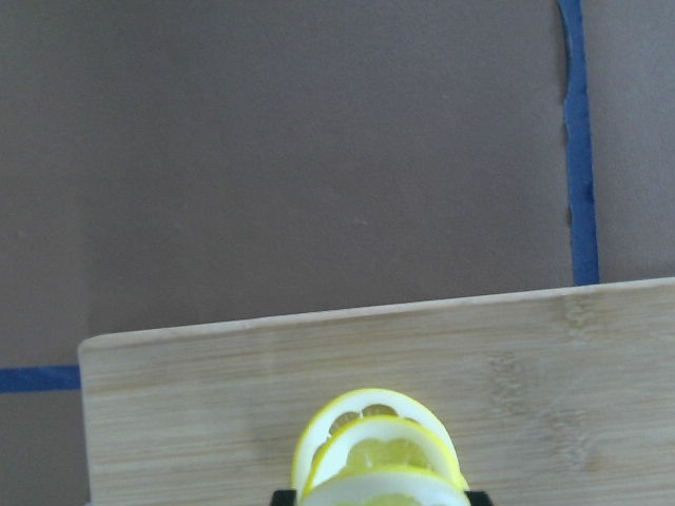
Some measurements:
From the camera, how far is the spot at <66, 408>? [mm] It's roughly 200 mm from the lens.
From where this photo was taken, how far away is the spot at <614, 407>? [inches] Its depth is about 6.9 in.
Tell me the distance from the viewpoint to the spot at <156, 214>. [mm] Close to 201 mm.
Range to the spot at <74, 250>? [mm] Close to 202 mm.
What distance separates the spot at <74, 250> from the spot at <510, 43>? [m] I get 0.199 m.
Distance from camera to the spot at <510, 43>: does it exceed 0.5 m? no
